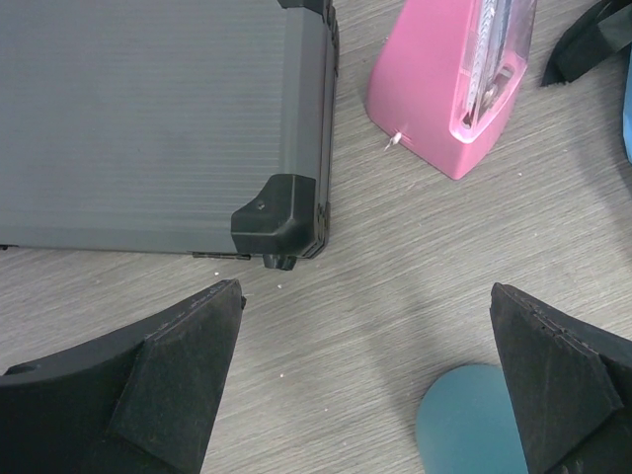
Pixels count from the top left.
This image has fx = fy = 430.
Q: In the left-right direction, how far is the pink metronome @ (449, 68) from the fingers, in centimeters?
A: 4.9 centimeters right
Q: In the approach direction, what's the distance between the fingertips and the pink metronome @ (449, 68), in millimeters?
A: 153 millimeters
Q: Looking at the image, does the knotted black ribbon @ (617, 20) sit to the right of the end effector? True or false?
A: True
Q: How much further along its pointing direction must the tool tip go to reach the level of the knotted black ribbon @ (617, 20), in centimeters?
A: 23.9 centimeters
